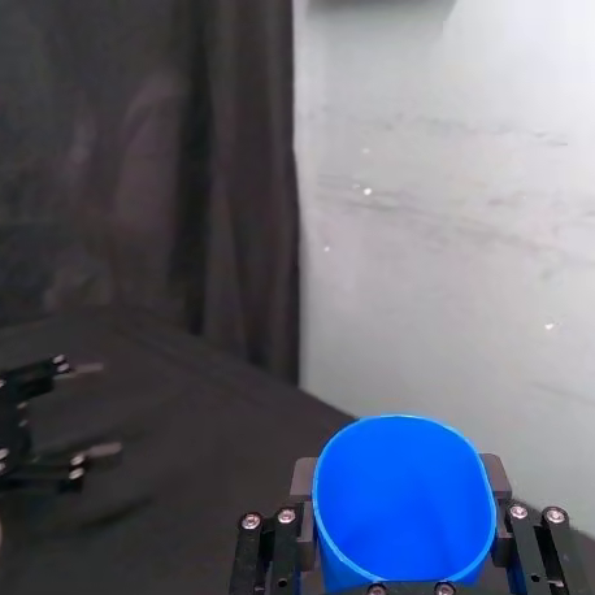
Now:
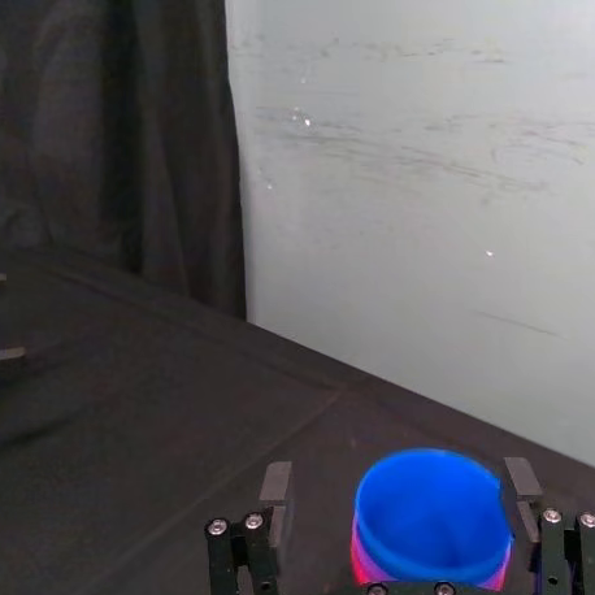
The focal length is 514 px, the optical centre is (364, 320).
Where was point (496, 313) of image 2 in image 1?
[555, 386]
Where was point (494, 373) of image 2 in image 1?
[551, 445]
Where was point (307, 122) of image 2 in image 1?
[368, 191]
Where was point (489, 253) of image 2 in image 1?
[548, 327]
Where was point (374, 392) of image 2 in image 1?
hidden
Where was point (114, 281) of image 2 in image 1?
[183, 345]
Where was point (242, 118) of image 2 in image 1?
[304, 184]
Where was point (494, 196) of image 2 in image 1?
[555, 271]
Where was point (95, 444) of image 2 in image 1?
[174, 528]
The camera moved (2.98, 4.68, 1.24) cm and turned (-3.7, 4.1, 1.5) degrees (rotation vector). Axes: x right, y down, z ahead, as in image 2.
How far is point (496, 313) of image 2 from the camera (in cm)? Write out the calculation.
Same point in image 1: (555, 386)
Lens distortion: small
Corrected for the turn = (555, 386) rotated by (3.7, -4.1, -1.5) degrees = (514, 347)
Parallax in y = 347 - 313 = 34 px
Pixels from centre = 347 - 320 = 27 px
Depth = (focal length * move down - pixels from centre * move ahead) / parallax = (514 * 4.68 - 27 * 1.24) / 34 = (2405.52 - 33.48) / 34 = 2372.04 / 34 = 69.8 cm
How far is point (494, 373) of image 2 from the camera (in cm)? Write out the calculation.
Same point in image 1: (551, 445)
Lens distortion: small
Corrected for the turn = (551, 445) rotated by (3.7, -4.1, -1.5) degrees = (511, 404)
Parallax in y = 404 - 373 = 31 px
Pixels from centre = 404 - 320 = 84 px
Depth = (focal length * move down - pixels from centre * move ahead) / parallax = (514 * 4.68 - 84 * 1.24) / 31 = (2405.52 - 104.16) / 31 = 2301.36 / 31 = 74.2 cm
